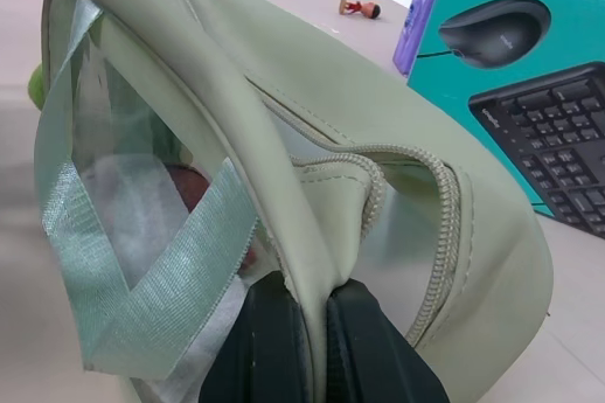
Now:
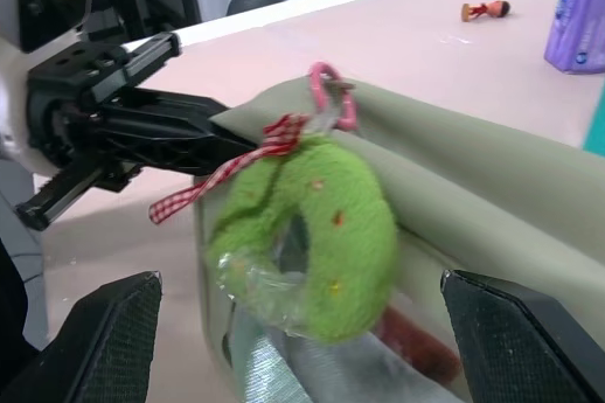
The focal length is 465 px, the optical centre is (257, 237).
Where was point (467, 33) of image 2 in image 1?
[339, 25]
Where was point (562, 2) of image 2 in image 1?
[410, 13]
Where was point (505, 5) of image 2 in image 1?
[376, 8]
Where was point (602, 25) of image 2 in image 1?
hidden
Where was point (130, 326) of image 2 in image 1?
on the gripper
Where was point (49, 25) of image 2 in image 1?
out of view
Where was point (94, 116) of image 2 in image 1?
out of view
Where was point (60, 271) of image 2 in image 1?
out of view
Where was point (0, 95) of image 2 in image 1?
out of view
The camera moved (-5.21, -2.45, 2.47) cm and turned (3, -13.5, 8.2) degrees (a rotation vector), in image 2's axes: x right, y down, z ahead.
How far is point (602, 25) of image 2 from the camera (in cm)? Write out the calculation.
Match in image 1: hidden, so can't triangulate
Depth by eye ≈ 45.0 cm
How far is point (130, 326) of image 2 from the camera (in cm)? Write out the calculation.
Match in image 1: it moves with the camera, so can't triangulate
Depth by eye ≈ 8.2 cm
